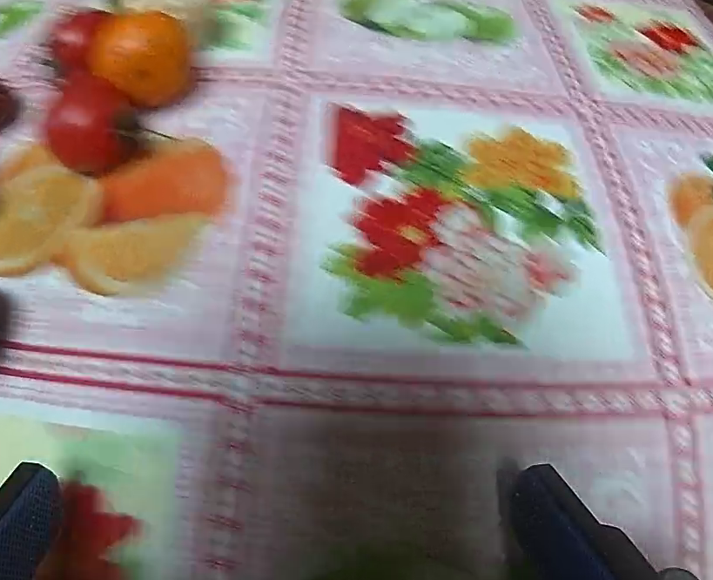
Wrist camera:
Tell me how far into the scene pixel (610, 90) sits, measured from the camera. No need to be exact.
=> 21 centimeters
Please tell me the depth of pixel (627, 388) as seen from the camera. No need to be exact.
=> 14 centimeters
How far is pixel (382, 378) from me, looking through this camera? No need to be exact.
=> 13 centimeters
How far off is pixel (610, 90) from pixel (306, 569)? No need to be exact.
=> 22 centimeters
What's the depth to pixel (306, 569)? No need to be exact.
=> 11 centimeters
How far does pixel (442, 388) lie from the point of view of this shot? No need to be exact.
=> 13 centimeters
Would you say pixel (272, 227) is behind pixel (446, 141), depth-wise, from the camera's view? (yes/no)
=> no
Could you tell me how far apart pixel (446, 141) and pixel (442, 388) really are? No need to be exact.
=> 9 centimeters
